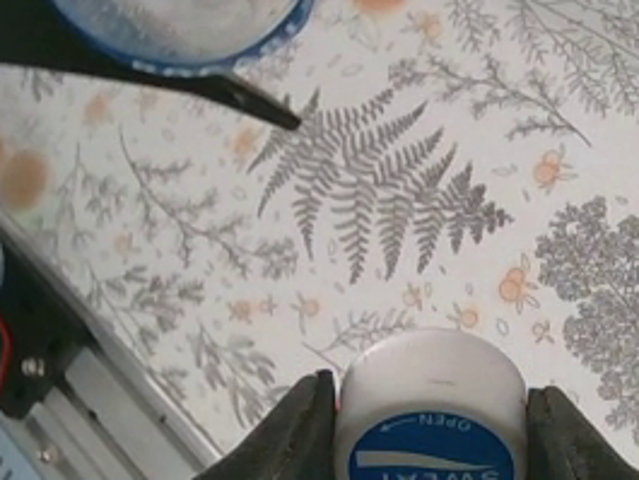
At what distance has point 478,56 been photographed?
0.49 metres

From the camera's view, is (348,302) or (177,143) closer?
(348,302)

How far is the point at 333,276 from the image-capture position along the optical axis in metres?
0.50

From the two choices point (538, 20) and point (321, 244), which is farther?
point (321, 244)

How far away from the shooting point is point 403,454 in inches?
5.26

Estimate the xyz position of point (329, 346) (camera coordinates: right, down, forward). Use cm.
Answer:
(0.6, 5.5, 49.0)

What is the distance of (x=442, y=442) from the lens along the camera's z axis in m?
0.13

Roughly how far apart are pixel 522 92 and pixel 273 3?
0.984 feet

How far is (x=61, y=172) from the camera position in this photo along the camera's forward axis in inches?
24.18

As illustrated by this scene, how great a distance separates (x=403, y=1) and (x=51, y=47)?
0.30 meters

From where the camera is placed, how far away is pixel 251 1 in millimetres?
190

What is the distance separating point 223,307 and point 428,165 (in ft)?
0.45

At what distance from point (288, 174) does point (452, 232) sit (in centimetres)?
10.6

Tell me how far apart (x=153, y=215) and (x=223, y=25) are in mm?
387

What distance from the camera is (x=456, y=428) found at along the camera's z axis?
13.1 cm

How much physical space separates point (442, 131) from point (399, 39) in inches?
2.42

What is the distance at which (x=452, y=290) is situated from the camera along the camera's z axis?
46.3 centimetres

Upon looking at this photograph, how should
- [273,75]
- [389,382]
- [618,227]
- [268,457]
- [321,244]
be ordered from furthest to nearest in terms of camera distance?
[273,75] → [321,244] → [618,227] → [389,382] → [268,457]

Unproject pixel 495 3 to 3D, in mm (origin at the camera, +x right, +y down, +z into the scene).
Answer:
(92, -123, 490)

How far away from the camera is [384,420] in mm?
132

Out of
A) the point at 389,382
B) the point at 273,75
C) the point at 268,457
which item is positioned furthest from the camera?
the point at 273,75

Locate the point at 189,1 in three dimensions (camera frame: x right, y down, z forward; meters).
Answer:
(-0.024, -0.045, 0.184)
